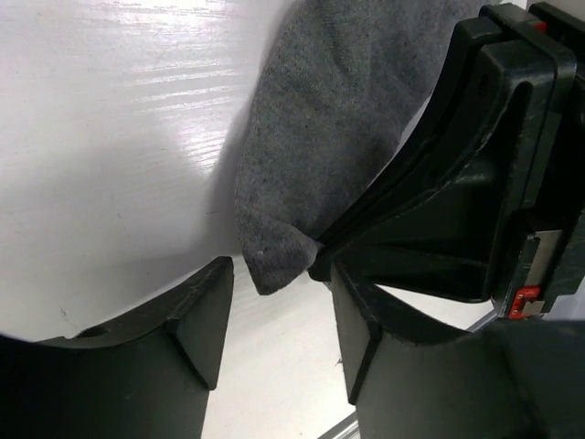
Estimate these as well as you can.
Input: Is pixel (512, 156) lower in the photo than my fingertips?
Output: no
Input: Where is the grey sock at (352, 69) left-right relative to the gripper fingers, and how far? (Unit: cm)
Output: right: 3.1
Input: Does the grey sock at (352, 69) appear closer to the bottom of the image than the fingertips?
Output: no
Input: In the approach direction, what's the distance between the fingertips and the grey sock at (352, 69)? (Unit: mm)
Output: 69
